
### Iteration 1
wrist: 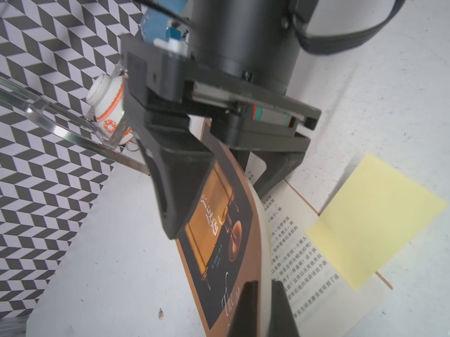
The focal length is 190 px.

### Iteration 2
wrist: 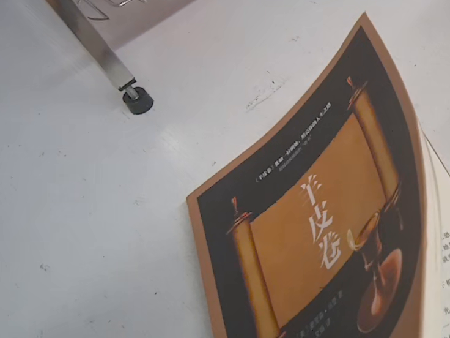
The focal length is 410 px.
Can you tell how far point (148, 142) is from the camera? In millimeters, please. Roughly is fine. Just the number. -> 317
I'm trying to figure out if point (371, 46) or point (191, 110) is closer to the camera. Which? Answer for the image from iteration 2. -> point (371, 46)
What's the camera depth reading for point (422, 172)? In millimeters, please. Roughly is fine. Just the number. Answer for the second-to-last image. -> 122
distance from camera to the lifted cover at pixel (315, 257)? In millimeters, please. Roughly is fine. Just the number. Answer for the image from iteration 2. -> 200
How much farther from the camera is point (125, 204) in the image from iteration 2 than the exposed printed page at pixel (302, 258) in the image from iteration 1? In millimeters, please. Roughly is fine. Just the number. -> 145
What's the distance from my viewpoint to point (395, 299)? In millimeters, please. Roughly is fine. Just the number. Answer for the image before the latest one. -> 111
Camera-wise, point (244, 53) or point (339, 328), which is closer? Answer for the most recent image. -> point (339, 328)
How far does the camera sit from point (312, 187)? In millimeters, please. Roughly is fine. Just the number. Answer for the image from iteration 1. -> 165
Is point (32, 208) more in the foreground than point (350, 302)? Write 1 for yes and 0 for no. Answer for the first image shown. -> 0
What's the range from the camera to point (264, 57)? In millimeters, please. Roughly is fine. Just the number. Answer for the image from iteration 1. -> 85
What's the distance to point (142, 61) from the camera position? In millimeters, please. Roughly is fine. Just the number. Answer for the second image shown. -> 362
